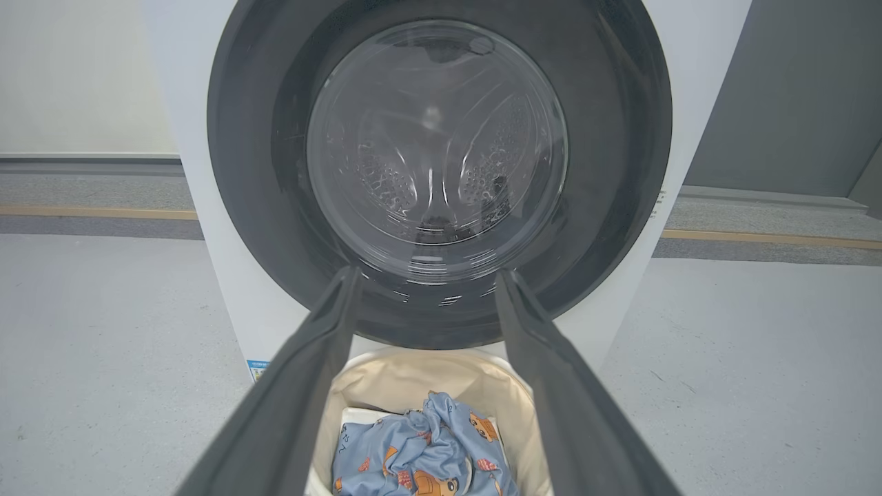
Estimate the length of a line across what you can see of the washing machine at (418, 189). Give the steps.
Real size ≈ 60.7 cm
Edge pixels: (191, 189), (679, 189)
Apparent size = 679 - 191 = 488 px
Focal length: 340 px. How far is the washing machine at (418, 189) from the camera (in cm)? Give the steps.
Distance = focal length * real size / apparent size = 340 * 60.7 / 488 = 42.3 cm
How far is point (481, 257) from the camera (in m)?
0.493
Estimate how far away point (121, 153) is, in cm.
132.7
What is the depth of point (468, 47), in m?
0.341
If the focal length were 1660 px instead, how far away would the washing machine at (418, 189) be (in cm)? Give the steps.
Distance = focal length * real size / apparent size = 1660 * 60.7 / 488 = 206.5 cm
